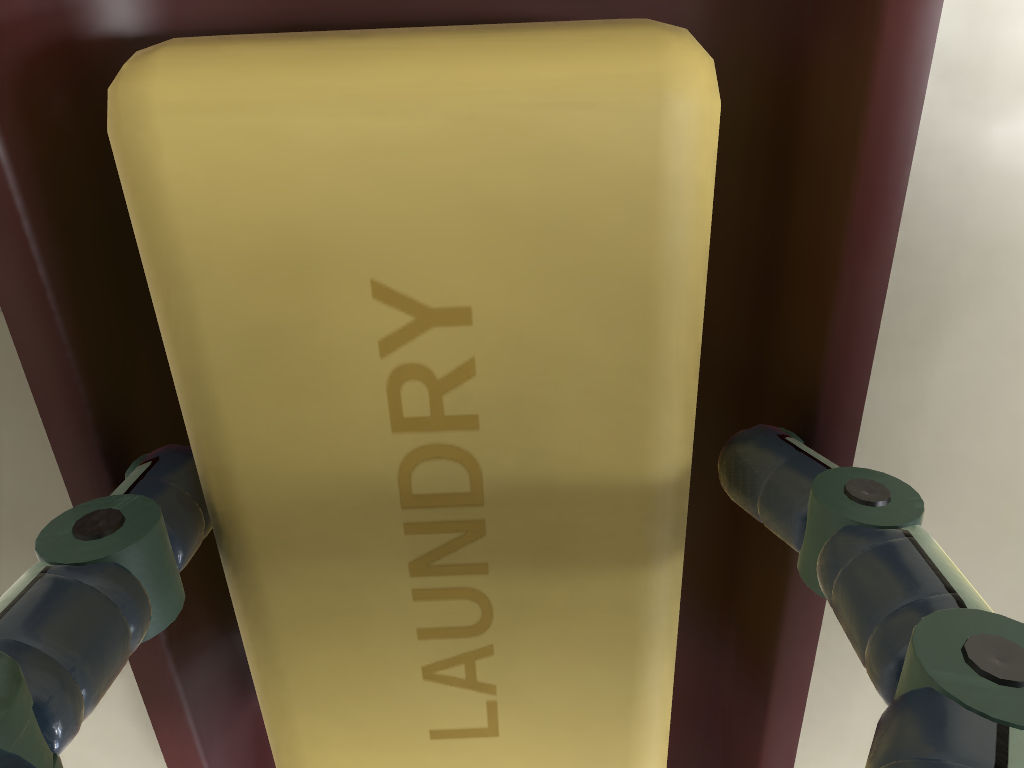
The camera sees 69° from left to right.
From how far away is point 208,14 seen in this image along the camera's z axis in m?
0.08

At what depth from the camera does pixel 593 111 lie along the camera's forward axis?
2.40 inches

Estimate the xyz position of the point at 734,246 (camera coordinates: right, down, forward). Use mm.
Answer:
(28, -17, 93)

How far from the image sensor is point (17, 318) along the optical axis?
80 millimetres

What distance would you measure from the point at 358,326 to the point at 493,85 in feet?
0.08

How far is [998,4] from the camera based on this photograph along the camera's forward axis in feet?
0.28

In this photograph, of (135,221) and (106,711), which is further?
(106,711)

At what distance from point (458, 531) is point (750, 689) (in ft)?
0.20

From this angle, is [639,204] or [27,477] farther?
[27,477]

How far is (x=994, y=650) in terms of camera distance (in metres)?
0.06

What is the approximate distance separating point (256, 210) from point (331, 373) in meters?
0.02

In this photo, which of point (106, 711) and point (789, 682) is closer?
point (789, 682)

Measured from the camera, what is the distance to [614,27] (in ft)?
0.20

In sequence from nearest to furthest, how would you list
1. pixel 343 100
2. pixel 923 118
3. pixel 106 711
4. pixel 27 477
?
pixel 343 100 < pixel 923 118 < pixel 27 477 < pixel 106 711

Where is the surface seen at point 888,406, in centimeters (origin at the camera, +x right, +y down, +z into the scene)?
(5.6, 0.3, 11.0)

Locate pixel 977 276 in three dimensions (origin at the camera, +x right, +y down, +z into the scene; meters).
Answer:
(0.064, -0.015, 0.101)

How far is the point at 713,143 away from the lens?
0.07 meters

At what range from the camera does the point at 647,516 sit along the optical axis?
0.08 m

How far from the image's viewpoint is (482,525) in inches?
3.09

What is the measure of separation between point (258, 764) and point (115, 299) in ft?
0.28

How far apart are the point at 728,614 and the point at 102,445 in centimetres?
9.1

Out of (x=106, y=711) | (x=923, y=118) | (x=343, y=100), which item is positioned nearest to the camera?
(x=343, y=100)

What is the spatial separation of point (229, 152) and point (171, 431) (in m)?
0.05
